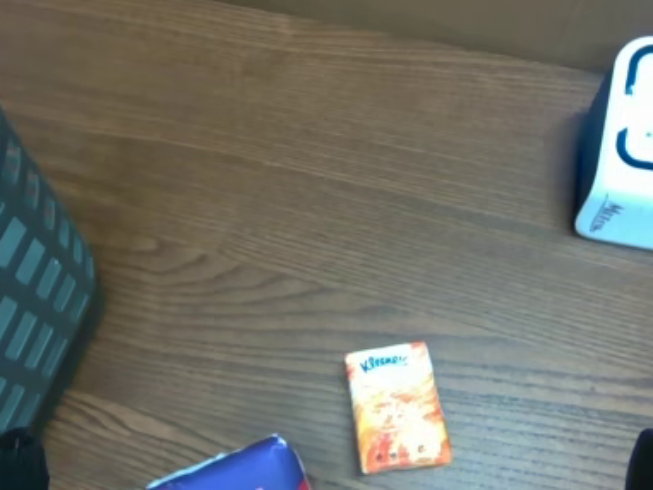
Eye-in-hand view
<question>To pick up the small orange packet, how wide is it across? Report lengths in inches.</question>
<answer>2.0 inches.</answer>
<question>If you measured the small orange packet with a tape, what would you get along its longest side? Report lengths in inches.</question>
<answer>2.9 inches.</answer>
